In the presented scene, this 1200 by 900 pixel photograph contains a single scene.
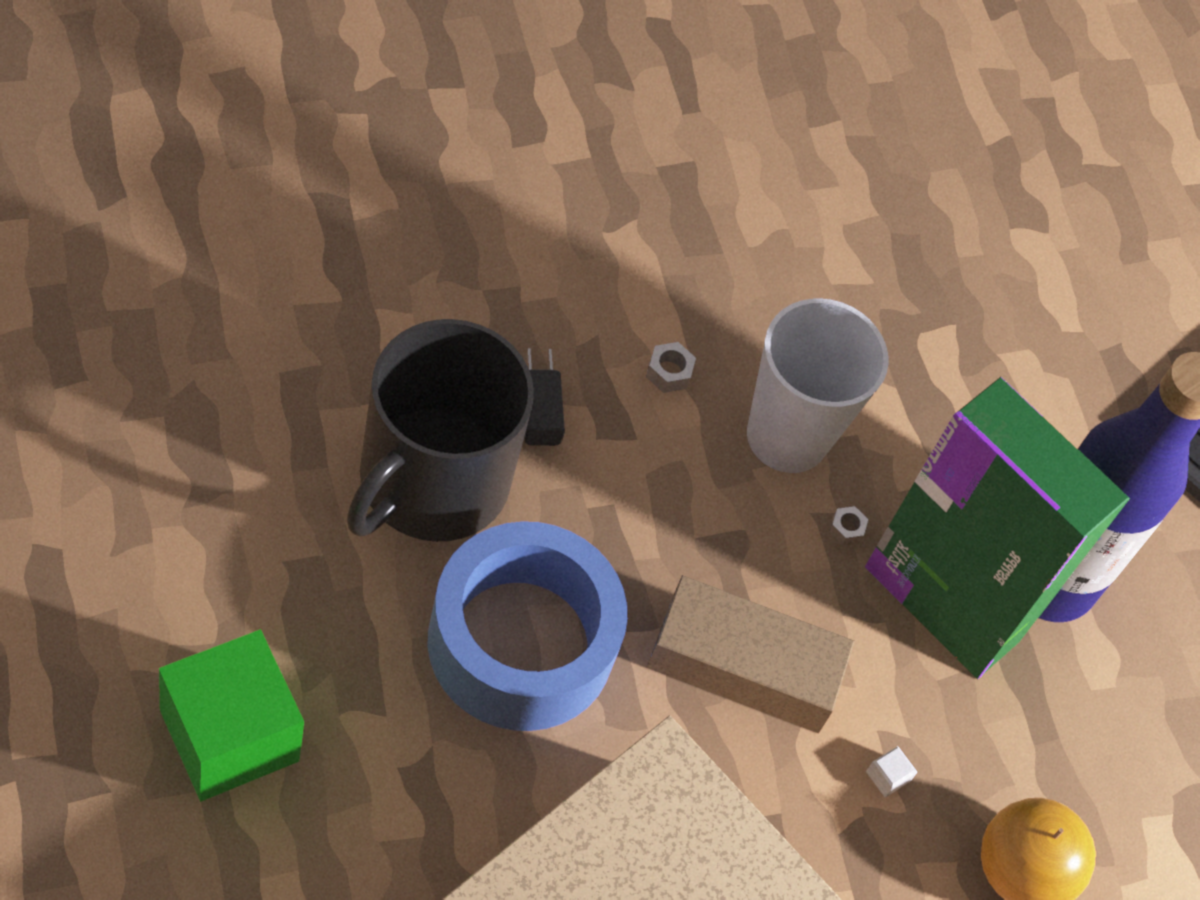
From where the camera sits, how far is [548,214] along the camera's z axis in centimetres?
141.9

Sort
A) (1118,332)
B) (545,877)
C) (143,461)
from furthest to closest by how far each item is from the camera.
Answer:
1. (1118,332)
2. (143,461)
3. (545,877)

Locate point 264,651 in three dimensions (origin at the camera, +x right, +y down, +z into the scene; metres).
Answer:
(-0.175, 0.105, 1.185)

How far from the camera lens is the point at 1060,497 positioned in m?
1.161

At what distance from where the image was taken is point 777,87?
1.499m

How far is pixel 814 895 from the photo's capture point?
114.0 centimetres

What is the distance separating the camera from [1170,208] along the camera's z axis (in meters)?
1.501

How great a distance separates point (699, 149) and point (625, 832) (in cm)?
50.6

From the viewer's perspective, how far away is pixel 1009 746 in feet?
4.232

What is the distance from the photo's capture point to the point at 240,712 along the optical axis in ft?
3.827

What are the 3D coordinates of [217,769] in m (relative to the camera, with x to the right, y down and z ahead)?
(-0.197, 0.165, 1.169)

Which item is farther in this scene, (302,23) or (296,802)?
(302,23)

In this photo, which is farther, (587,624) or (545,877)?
(587,624)

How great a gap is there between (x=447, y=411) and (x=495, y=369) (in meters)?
0.069

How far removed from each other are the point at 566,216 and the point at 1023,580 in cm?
38.8

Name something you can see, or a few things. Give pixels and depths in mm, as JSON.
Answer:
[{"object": "nut", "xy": [854, 519], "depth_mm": 1341}]

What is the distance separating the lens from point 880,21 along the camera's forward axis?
1541 mm

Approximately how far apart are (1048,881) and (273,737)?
415mm
